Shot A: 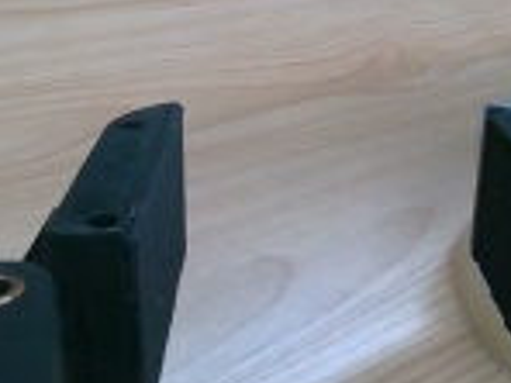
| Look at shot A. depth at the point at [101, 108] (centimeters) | 21.8 |
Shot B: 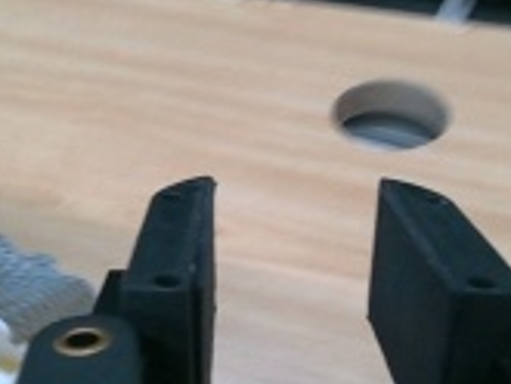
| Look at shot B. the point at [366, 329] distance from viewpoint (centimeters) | 21.6 |
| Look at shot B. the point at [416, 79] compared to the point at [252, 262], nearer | point at [252, 262] |
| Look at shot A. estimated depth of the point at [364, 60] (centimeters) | 26.1 |
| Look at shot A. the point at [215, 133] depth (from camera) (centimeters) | 22.3 |
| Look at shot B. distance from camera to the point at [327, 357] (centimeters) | 20.9 |
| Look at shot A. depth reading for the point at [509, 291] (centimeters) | 9.4 |
